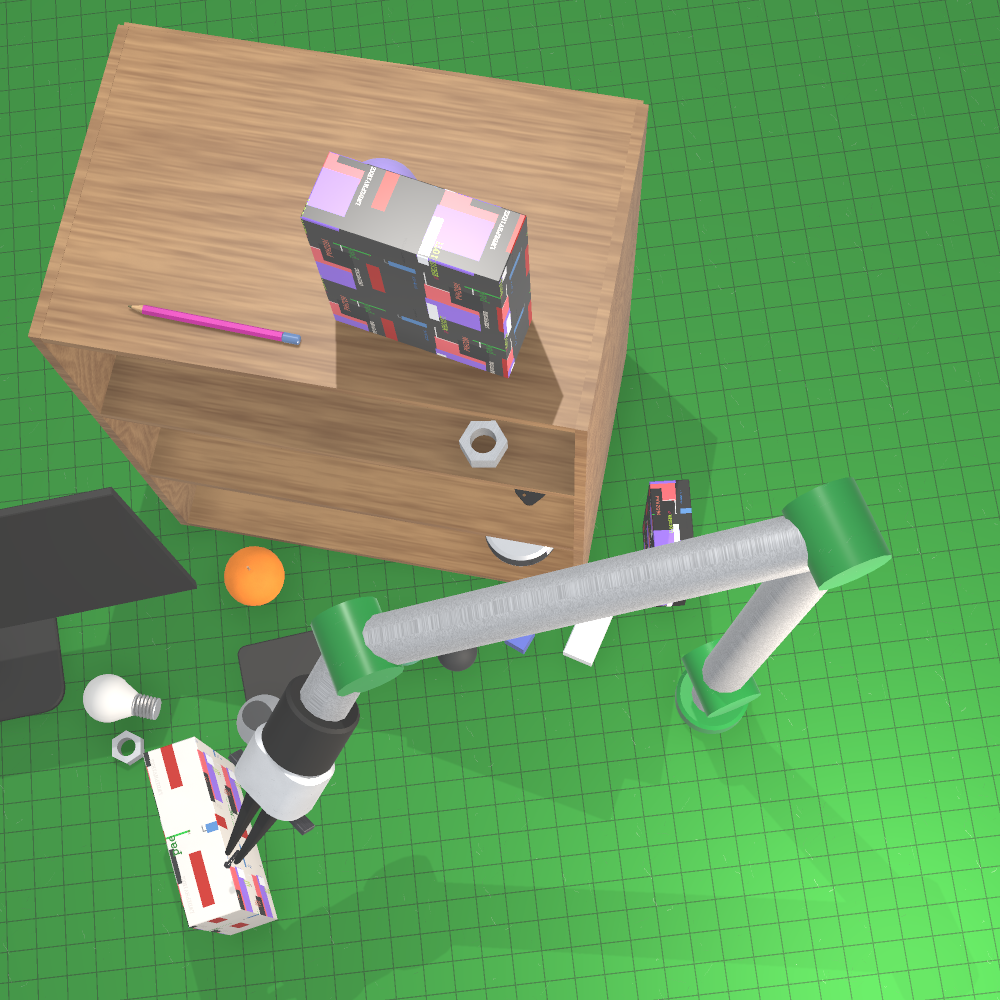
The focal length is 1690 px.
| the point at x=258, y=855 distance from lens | 1.84 m. |
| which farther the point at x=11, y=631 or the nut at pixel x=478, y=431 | The point at x=11, y=631. |
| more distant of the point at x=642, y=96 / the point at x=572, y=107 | The point at x=642, y=96. |
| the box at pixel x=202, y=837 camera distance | 1.65 m. |
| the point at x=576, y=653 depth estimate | 1.88 m. |
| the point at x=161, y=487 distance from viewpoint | 1.83 m. |
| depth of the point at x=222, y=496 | 1.96 m. |
